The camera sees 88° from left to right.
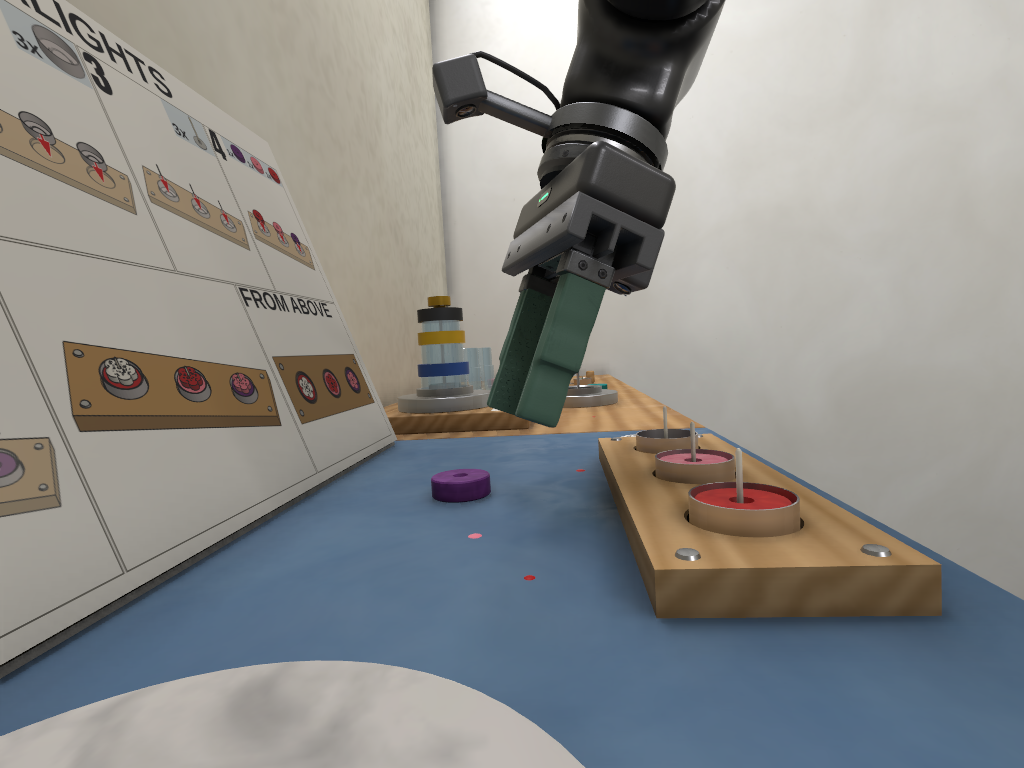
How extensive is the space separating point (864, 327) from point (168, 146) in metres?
1.595

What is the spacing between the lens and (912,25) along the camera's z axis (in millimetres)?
1361

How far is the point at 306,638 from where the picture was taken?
6.25 inches

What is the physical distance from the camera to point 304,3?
27.39 inches

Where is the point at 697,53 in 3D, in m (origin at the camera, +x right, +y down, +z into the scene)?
(0.098, -0.174, 0.279)

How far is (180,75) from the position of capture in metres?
0.452

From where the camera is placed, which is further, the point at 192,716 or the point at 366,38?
the point at 366,38

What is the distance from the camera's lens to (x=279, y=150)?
61.2 cm

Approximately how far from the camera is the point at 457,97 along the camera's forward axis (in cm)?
27.0

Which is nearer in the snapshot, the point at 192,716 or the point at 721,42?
the point at 192,716

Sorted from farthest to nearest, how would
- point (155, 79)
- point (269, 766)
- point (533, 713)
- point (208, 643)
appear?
point (155, 79)
point (208, 643)
point (533, 713)
point (269, 766)

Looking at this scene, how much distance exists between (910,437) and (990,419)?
8.06 inches

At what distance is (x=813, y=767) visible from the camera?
3.98 inches

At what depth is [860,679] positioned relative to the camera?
126mm

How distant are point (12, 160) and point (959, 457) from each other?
187.6cm

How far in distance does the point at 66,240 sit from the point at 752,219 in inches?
59.69

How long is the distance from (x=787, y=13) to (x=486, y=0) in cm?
79.8

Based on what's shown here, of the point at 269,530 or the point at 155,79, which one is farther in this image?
the point at 155,79

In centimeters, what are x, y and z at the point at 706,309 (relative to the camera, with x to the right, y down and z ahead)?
(53.5, -20.5, 145.4)

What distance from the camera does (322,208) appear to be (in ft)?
2.357

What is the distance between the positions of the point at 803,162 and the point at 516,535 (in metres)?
1.549

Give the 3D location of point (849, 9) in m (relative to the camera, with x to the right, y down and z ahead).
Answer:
(0.875, -0.971, 1.371)

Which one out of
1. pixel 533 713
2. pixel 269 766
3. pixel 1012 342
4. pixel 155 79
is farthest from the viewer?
pixel 1012 342
